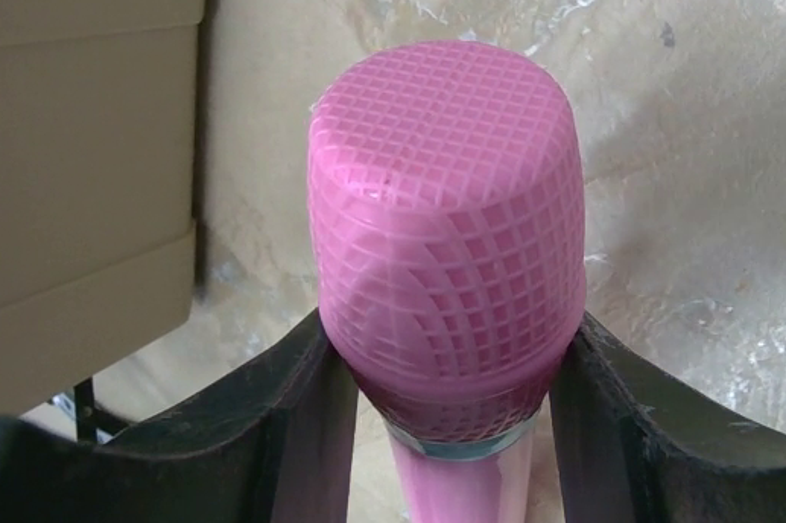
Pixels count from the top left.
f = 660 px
Input: How big is the gap between the gripper tips and the pink microphone in cm?
Output: 6.8 cm.
